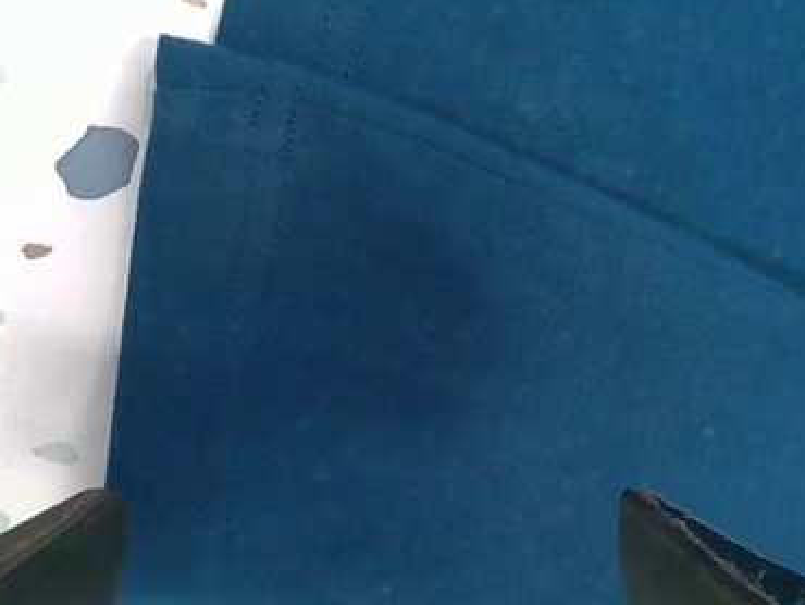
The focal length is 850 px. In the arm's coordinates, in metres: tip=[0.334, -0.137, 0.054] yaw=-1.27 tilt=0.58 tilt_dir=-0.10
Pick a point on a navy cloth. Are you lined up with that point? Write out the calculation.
Navy cloth: pixel (590, 170)
Where the gripper would land: (328, 422)
Gap right in the picture ≈ 0.058 m
Gap up in the picture ≈ 0.053 m
Picture right, in the arm's axes = (cos(yaw), sin(yaw)) = (cos(-1.27), sin(-1.27)) = (0.296, -0.955)
Picture up, in the arm's axes = (-sin(yaw), cos(yaw)) = (0.955, 0.296)
Move = gap right × picture right + gap up × picture up = 0.058 × (0.296, -0.955) + 0.053 × (0.955, 0.296) = (0.068, -0.040) m
New position = tip + move = (0.334, -0.137) + (0.068, -0.040) = (0.402, -0.177) m
Distance to move = √(0.068² + (-0.040)²) = 0.079 m
Lined up (within 0.02 m)? 0.079 ≥ 0.02, so no
